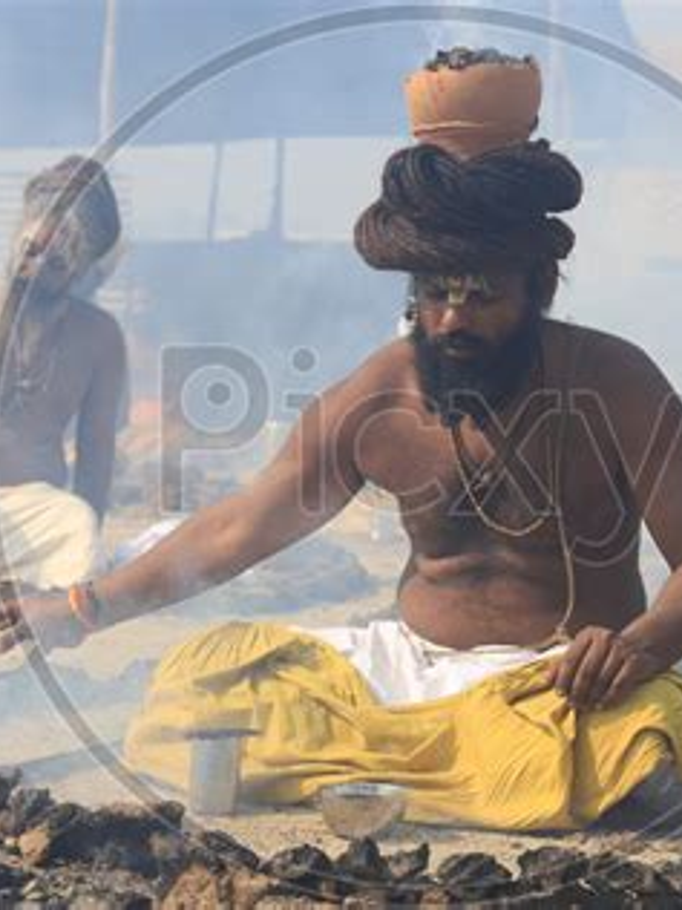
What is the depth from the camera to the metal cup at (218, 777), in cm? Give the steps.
Edges: (218, 728), (218, 816)
Real size across the line of sight ≈ 23.3 cm
Apparent size = 816 - 728 = 88 px
Focal length ≈ 2170 px
Distance = focal length · real size / apparent size = 2170 · 23.3 / 88 = 574.6 cm
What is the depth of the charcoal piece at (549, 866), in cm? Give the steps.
Edges: (518, 870), (589, 859)
Real size across the line of sight ≈ 16.3 cm
Apparent size = √((589 - 518)² + (870 - 859)²) = 72 px
Distance = focal length · real size / apparent size = 2170 · 16.3 / 72 = 491.3 cm
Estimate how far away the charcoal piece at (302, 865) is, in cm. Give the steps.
Edges: (266, 860), (327, 880)
Real size across the line of sight ≈ 14.4 cm
Apparent size = √((327 - 266)² + (880 - 860)²) = 64 px
Distance = focal length · real size / apparent size = 2170 · 14.4 / 64 = 488.2 cm
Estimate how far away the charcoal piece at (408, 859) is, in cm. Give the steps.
Edges: (387, 869), (430, 855)
Real size across the line of sight ≈ 10.4 cm
Apparent size = √((430 - 387)² + (869 - 855)²) = 45 px
Distance = focal length · real size / apparent size = 2170 · 10.4 / 45 = 501.5 cm
